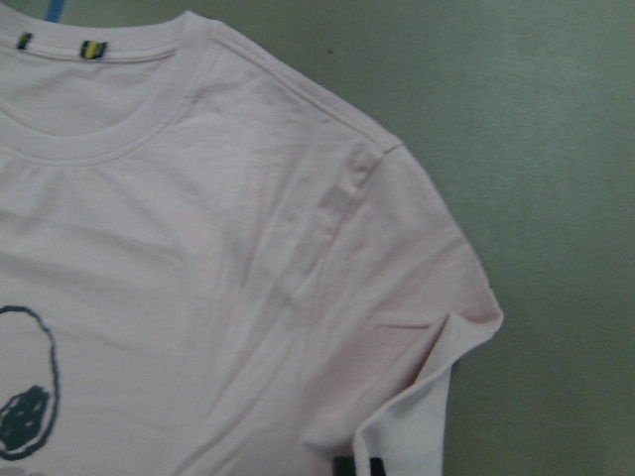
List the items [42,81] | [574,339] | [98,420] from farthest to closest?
1. [42,81]
2. [98,420]
3. [574,339]

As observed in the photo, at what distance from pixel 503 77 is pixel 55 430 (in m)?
0.31

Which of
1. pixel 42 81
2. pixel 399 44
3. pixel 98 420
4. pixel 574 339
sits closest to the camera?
pixel 574 339

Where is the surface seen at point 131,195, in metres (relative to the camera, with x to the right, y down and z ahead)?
(-0.108, -0.024, 0.266)

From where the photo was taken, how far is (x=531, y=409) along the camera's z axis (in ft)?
0.71

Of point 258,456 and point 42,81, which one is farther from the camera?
point 42,81

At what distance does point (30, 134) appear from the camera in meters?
0.28

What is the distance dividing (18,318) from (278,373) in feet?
0.50

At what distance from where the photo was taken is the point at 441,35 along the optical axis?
26.1cm

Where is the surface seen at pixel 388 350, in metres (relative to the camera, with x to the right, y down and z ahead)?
(0.035, 0.057, 0.230)

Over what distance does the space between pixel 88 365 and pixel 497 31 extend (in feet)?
0.96

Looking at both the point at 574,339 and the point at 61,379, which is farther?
the point at 61,379

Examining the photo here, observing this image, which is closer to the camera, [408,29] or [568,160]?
[568,160]

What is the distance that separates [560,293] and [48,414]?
273 millimetres

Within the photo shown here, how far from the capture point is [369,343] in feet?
0.76

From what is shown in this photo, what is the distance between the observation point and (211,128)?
0.27 metres

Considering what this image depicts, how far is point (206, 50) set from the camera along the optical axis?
0.28m

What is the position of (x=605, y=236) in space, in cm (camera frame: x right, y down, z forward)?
(14.3, 0.0, 22.8)

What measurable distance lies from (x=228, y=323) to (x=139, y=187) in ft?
0.32

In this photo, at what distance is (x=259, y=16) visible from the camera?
0.917 ft

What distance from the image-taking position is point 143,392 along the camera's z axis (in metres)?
0.24

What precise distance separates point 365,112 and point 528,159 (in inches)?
3.55

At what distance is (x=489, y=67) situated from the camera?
254 millimetres
